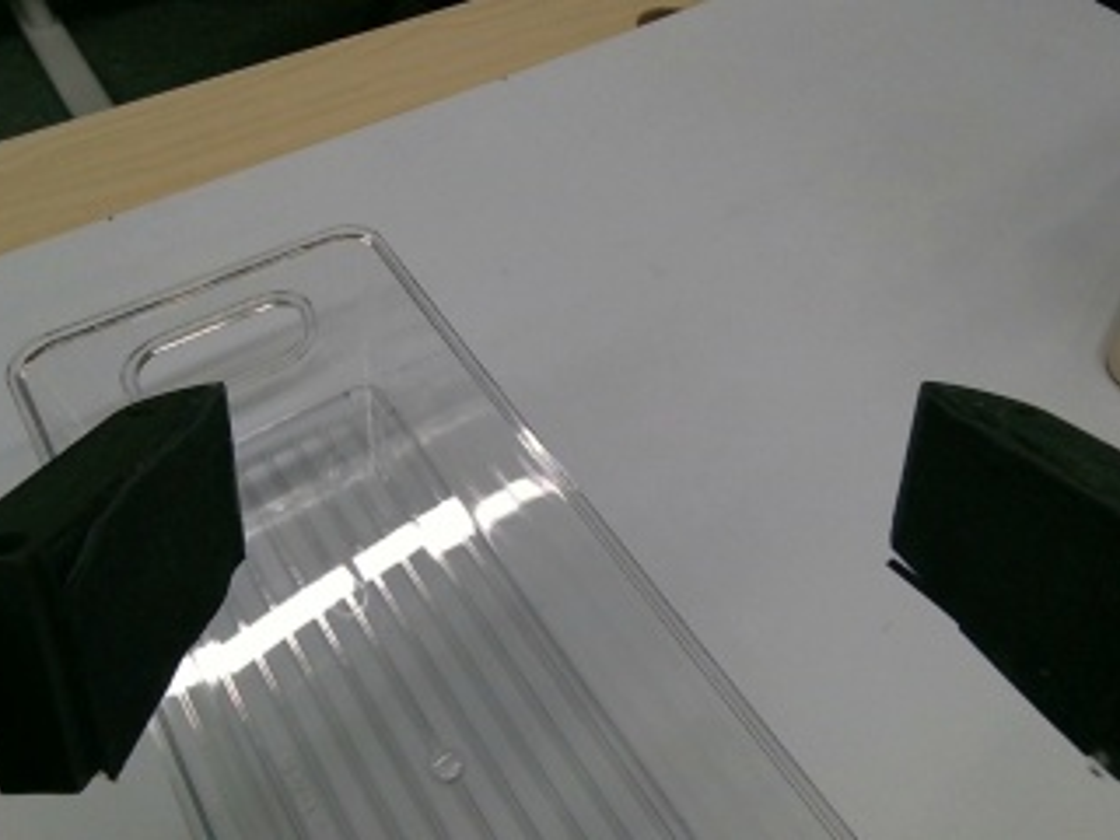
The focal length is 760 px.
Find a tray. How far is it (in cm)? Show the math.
Location: (453, 680)
Edges: (180, 794), (573, 484)
Size in pixels = sqrt((573 - 180)^2 + (794 - 484)^2) = 501 px
Physical size ≈ 14.5 cm
Depth = focal length * physical size / size in pixels = 760 * 14.5 / 501 = 22.0 cm
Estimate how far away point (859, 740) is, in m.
0.224
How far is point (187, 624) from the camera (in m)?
0.081
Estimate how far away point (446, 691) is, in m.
0.220
